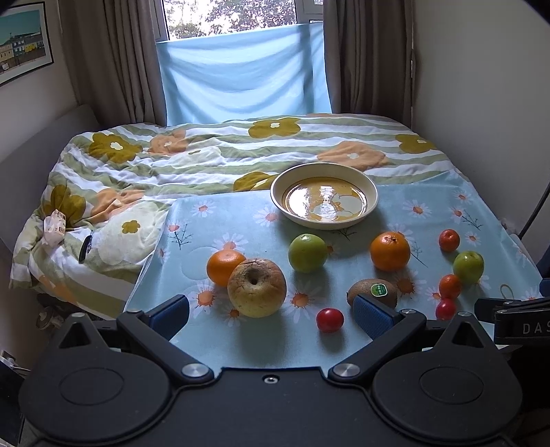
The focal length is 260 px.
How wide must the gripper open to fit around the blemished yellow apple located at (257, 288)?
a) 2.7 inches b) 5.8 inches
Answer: a
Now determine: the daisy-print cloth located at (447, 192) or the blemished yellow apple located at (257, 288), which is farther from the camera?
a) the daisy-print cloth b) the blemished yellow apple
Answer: a
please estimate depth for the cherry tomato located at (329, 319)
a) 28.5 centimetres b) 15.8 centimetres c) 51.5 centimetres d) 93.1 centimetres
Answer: a
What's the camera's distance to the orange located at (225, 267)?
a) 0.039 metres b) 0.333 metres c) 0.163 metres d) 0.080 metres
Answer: b
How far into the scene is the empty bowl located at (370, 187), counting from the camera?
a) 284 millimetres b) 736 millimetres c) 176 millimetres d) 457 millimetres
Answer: d
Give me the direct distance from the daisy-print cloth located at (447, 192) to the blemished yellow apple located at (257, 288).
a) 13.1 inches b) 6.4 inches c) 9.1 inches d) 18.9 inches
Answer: d
